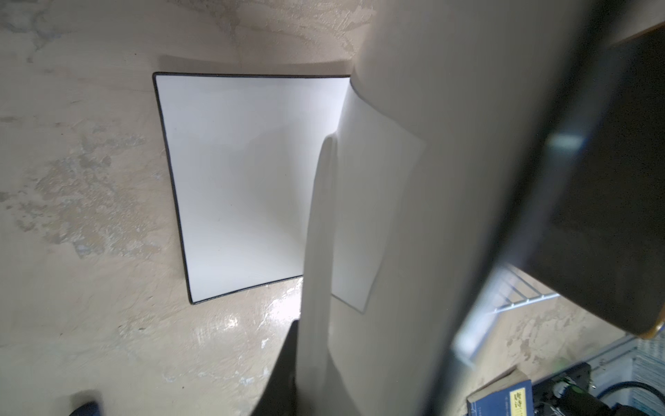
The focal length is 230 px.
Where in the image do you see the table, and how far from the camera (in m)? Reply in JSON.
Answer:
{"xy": [234, 180], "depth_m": 0.262}

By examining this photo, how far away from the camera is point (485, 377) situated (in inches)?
16.92

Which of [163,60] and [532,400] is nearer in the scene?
[163,60]

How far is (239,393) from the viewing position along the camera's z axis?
292mm

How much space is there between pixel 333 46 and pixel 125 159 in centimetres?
25.5

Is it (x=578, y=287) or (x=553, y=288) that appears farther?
(x=553, y=288)

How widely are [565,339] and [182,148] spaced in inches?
30.82

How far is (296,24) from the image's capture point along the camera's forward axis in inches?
10.42

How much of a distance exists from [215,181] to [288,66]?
14.7 cm

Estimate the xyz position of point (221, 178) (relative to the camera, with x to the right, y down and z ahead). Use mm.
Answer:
(-108, -24, 258)

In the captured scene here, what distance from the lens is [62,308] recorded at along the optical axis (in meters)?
0.230

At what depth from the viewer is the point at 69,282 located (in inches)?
9.01

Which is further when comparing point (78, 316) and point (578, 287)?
point (78, 316)

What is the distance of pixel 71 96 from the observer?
21.4 centimetres

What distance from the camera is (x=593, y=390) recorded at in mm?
536

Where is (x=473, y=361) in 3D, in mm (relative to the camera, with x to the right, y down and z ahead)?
(277, 267, 415)

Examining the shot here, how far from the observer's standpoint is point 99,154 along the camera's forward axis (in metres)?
0.225

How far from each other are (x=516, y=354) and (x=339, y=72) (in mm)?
580
